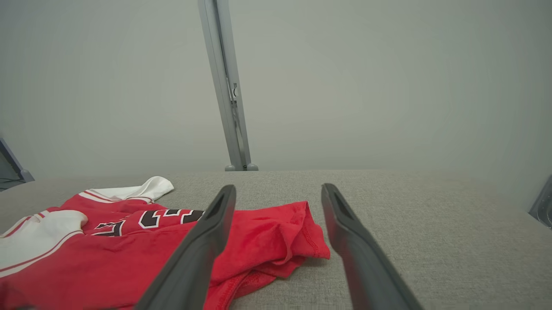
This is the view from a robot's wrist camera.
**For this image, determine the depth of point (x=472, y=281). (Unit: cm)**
about 19.7 cm

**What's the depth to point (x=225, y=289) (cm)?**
about 18.5 cm

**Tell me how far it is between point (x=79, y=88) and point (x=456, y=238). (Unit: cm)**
about 102.2 cm

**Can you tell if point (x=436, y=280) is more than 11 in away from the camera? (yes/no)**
no

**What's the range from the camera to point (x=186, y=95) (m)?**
about 0.648 m

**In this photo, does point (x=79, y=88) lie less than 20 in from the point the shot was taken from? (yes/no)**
no

